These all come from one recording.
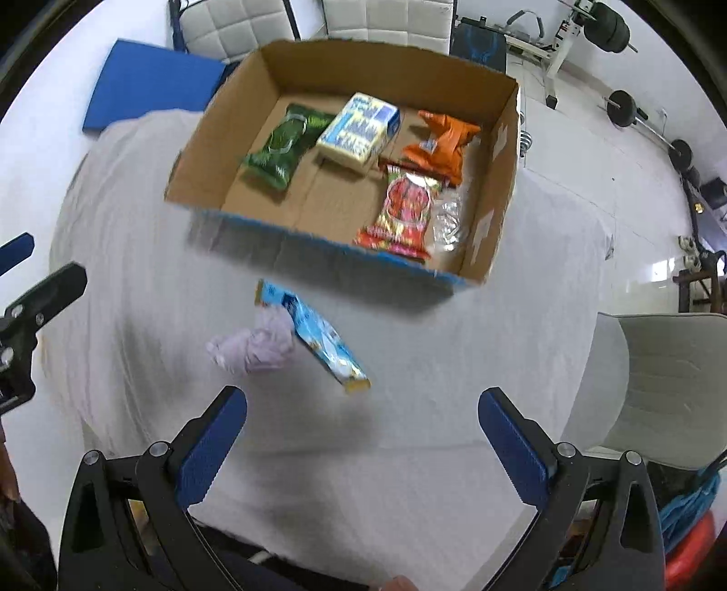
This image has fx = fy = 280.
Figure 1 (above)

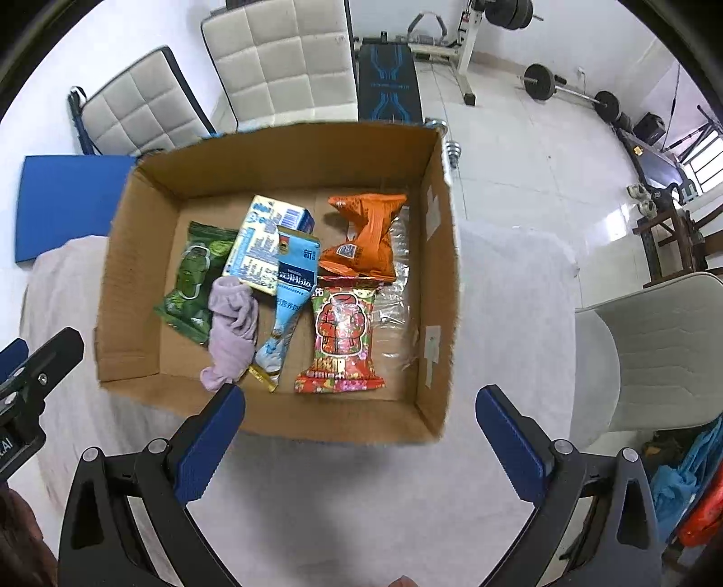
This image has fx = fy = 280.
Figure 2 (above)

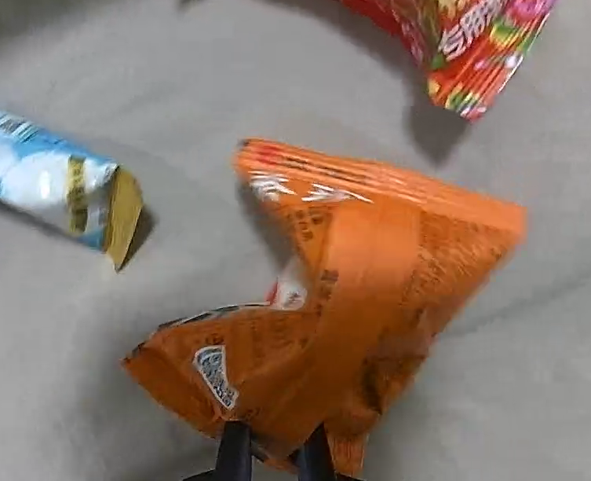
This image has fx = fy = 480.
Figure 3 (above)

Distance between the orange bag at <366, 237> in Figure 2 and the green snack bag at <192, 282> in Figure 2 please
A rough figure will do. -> Roughly 180 millimeters.
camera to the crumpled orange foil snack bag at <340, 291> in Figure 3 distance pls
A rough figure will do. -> About 90 millimeters from the camera.
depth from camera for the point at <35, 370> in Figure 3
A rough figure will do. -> Approximately 137 millimeters.
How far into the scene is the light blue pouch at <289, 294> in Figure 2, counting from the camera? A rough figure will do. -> Somewhere near 226 millimeters.
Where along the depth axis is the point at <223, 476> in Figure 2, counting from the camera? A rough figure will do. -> About 238 millimeters.
